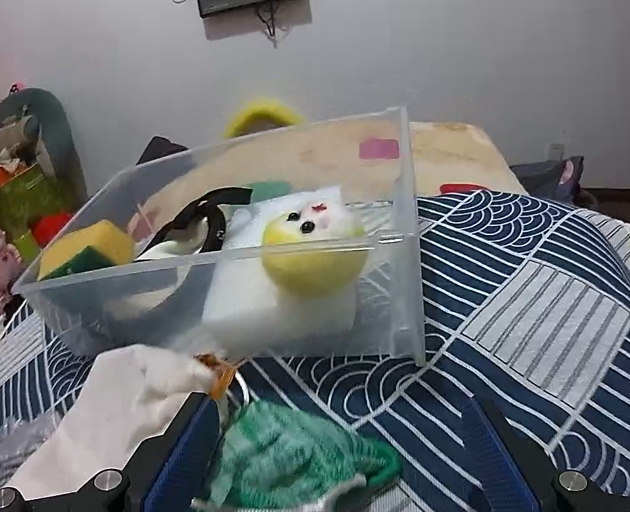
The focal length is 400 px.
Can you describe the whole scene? A clear plastic bin sits on a navy and white patterned cloth, holding a yellow and white plush toy, a sponge and some other items. In front of it lie a white cloth and a green knitted item, between the dark jaws of a gripper. A plain pale wall is in the background.
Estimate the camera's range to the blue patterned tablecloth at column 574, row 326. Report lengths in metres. 0.162 metres.
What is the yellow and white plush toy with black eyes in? A clear plastic bin
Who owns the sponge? Can't tell from the photo
